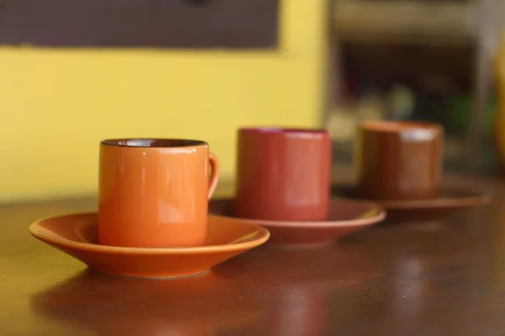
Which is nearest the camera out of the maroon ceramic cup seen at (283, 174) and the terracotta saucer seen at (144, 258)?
terracotta saucer
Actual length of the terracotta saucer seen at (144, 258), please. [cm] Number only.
13.0
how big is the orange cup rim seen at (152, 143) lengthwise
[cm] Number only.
6.4
